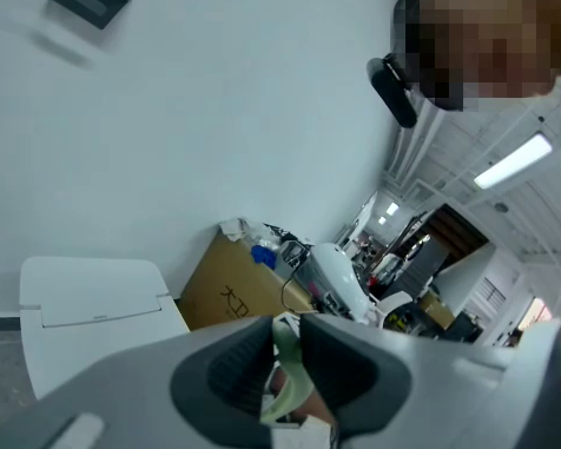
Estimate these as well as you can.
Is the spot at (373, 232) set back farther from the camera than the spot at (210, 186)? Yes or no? Yes.
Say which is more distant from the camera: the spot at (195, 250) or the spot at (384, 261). The spot at (384, 261).
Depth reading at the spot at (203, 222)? Around 72.8 cm.
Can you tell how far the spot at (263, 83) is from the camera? Around 51.6 cm.
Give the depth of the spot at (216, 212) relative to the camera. Around 75.2 cm.
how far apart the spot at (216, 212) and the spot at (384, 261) Around 404.9 cm.
